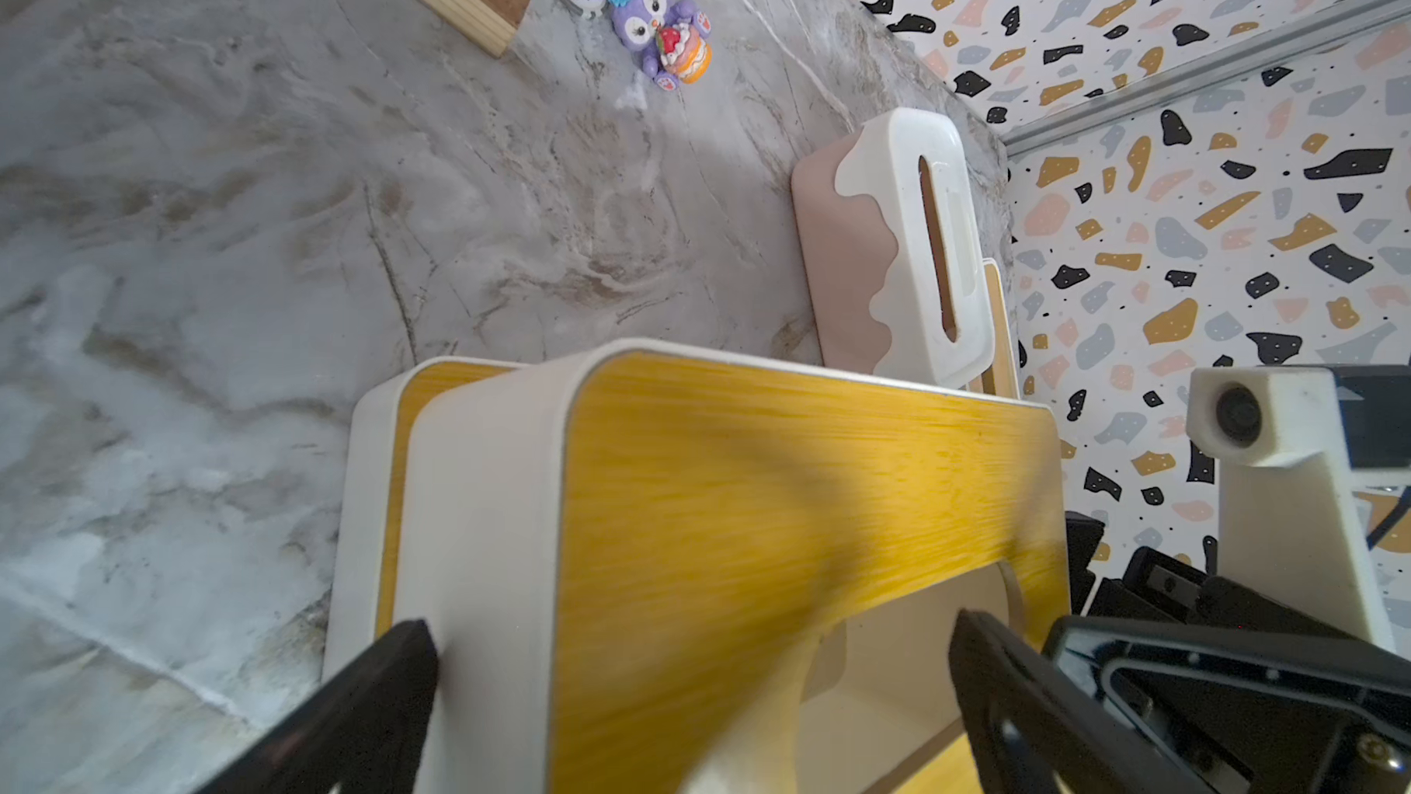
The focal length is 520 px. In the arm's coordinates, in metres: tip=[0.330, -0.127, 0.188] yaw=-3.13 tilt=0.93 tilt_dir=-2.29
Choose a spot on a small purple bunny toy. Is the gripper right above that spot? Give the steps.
Small purple bunny toy: pixel (662, 28)
Going straight down, the gripper lands at: (698, 643)
Offset right in the picture ≈ 0.096 m, ignoring height (the point only appears left of the landing spot because of the viewpoint)
Offset up in the picture ≈ 0.254 m
Picture right, in the arm's axes = (cos(yaw), sin(yaw)) = (cos(-3.13), sin(-3.13)) = (-1.000, -0.012)
Picture up, in the arm's axes = (-sin(yaw), cos(yaw)) = (0.012, -1.000)
Move = offset right * picture right + offset up * picture up = 0.096 * (-1.000, -0.012) + 0.254 * (0.012, -1.000) = (-0.093, -0.255) m
Target = tip + move = (0.330, -0.127) + (-0.093, -0.255) = (0.237, -0.382) m
Length of the move = sqrt((-0.093)^2 + (-0.255)^2) = 0.271 m
Lined up (within 0.02 m)? 0.271 >= 0.02, so no
